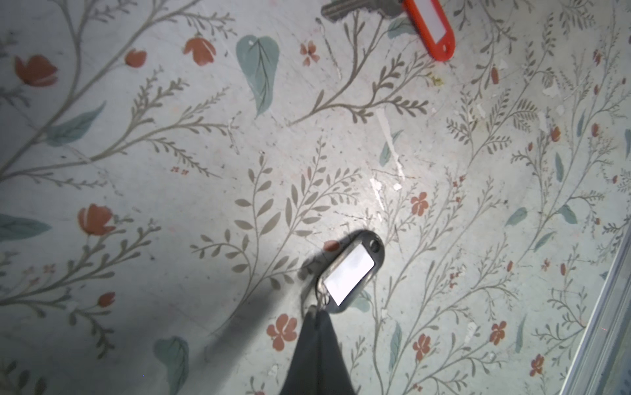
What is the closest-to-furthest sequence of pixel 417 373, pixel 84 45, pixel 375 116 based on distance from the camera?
pixel 84 45, pixel 375 116, pixel 417 373

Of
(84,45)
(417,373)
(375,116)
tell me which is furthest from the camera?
(417,373)

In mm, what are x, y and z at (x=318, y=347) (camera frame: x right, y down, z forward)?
(1, 46, 73)

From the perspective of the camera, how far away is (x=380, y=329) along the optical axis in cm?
13.4

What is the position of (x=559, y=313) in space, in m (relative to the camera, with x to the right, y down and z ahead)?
(0.214, 0.095, 0.194)

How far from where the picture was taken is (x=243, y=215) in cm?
10.5

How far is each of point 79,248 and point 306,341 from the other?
0.09 metres

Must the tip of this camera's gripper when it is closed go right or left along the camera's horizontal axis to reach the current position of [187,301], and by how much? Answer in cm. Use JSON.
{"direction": "left", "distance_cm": 5.7}

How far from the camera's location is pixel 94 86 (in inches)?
3.34

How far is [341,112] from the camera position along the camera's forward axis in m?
0.12

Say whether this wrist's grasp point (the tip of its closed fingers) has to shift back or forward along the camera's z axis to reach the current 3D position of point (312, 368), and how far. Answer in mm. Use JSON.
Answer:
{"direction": "back", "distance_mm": 29}

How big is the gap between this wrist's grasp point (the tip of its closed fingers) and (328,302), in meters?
0.02

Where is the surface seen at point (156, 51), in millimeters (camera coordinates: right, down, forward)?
(-65, -56, 91)

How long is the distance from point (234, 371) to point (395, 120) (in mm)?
150

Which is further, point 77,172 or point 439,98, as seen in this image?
point 439,98

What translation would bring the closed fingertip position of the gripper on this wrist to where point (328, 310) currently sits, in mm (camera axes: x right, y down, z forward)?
(7, 3, 19)

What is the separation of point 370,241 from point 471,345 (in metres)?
0.12

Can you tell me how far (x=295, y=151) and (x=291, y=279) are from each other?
6.1 cm

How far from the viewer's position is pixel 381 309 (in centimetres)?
13.3

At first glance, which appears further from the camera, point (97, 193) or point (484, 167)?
point (484, 167)

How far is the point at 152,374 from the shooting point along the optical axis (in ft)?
0.32

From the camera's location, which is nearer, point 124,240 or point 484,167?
point 124,240

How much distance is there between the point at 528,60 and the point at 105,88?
257mm

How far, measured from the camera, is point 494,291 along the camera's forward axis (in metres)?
0.17

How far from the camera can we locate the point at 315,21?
11.1cm

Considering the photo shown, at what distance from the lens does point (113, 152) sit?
8.8cm

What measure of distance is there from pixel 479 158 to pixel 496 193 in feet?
0.10
